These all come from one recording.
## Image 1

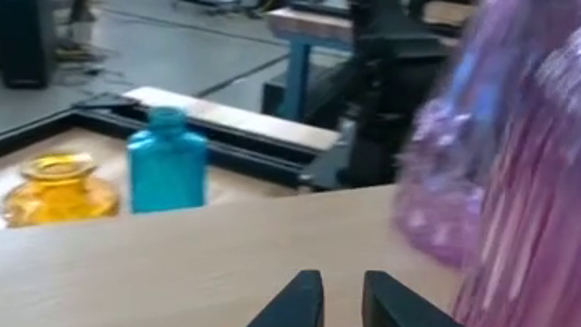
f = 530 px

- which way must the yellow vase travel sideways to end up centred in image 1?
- right
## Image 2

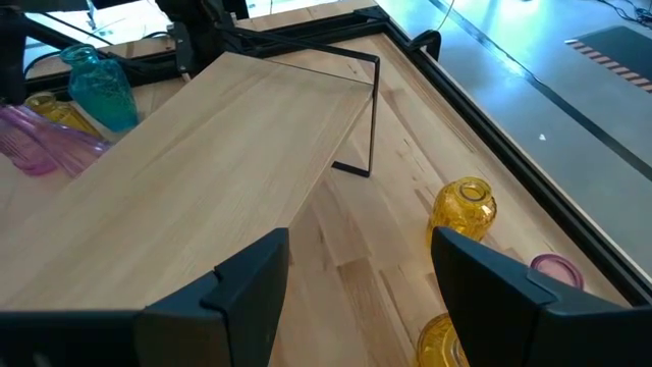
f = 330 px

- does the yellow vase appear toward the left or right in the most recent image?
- right
